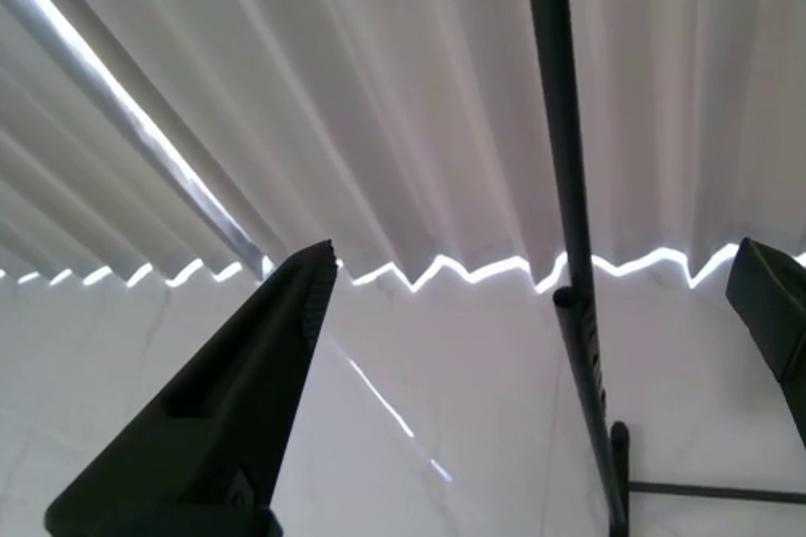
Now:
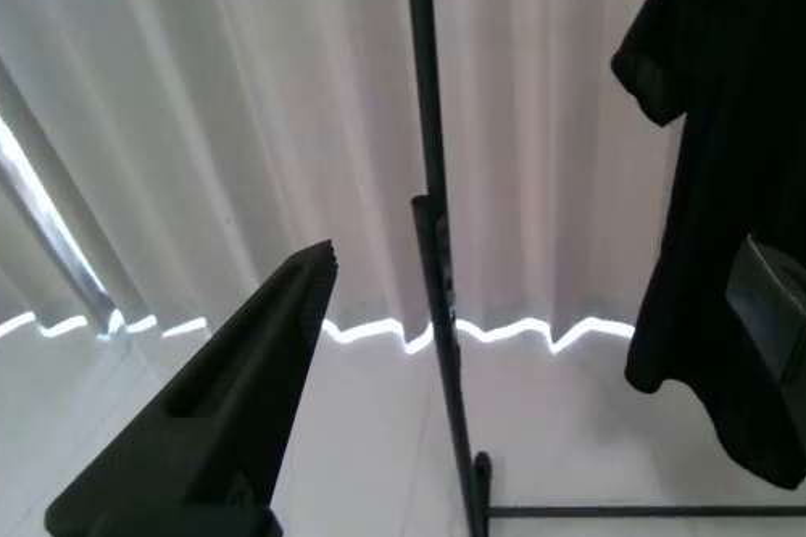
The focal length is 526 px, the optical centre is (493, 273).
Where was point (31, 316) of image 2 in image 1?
[200, 263]
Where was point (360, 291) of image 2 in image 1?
[484, 235]
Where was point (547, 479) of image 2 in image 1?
[687, 452]
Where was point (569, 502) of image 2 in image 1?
[711, 478]
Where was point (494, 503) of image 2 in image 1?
[633, 478]
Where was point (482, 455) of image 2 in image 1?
[619, 425]
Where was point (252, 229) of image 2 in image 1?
[375, 189]
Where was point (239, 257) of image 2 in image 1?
[366, 214]
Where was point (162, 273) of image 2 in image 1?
[298, 231]
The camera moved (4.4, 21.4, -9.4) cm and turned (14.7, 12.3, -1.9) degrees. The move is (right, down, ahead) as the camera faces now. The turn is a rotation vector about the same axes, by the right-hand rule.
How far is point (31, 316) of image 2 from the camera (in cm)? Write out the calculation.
Same point in image 1: (200, 263)
Lens distortion: too large to triangulate
Depth ~ 147.4 cm
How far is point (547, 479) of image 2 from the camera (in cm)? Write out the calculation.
Same point in image 1: (687, 452)
Lens distortion: small
With the camera's turn undone = (687, 452) rotated by (-14.7, -12.3, 1.9) degrees = (574, 611)
Shift in y = 611 - 479 = 132 px
Pixels from centre = 611 - 273 = 338 px
Depth = (focal length * move down - pixels from centre * move ahead) / shift = (526 * 21.4 - 338 * (-9.4)) / 132 = (11256.4 - (-3177.2)) / 132 = 14433.6 / 132 = 109.3 cm
